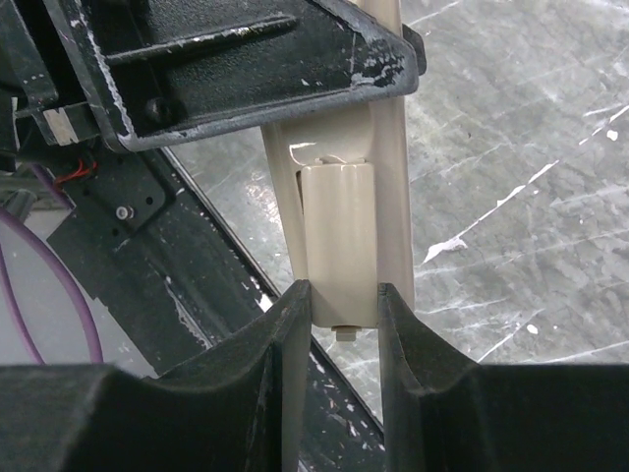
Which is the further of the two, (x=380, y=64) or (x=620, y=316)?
(x=620, y=316)

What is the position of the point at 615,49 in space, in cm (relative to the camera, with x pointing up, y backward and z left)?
(12.3, -25.8, -19.8)

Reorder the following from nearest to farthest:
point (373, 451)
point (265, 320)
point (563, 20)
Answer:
point (265, 320)
point (563, 20)
point (373, 451)

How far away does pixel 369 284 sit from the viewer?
13.9 centimetres

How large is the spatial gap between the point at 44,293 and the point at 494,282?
37.0cm

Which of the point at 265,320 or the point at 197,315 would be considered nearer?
the point at 265,320

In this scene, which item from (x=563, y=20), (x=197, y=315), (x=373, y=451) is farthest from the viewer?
(x=197, y=315)

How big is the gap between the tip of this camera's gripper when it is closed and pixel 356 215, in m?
0.029

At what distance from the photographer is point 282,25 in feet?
0.372

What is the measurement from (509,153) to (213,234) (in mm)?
229

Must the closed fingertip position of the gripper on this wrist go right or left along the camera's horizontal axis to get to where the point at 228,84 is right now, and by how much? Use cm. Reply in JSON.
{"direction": "left", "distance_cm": 3.5}

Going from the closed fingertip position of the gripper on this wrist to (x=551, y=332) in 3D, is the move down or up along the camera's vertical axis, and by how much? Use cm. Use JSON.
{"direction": "down", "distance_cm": 5.0}

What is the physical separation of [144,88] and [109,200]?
0.858 feet

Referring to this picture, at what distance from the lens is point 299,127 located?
0.134m

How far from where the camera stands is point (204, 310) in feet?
1.152

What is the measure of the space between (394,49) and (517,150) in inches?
8.12

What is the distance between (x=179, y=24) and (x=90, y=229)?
293mm

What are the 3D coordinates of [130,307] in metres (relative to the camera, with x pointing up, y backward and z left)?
(-0.058, -0.366, 0.149)

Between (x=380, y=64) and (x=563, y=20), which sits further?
(x=563, y=20)

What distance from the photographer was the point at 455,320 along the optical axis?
0.301 metres

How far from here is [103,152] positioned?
35.3 cm

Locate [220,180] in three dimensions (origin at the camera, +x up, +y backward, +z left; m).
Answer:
(0.043, -0.341, 0.072)

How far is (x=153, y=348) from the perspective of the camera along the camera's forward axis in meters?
0.363

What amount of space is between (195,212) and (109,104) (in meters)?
0.233

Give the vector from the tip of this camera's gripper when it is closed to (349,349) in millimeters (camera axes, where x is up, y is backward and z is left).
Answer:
(-69, -176, -17)

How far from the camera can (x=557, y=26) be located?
0.266 meters

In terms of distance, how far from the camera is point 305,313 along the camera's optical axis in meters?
0.118
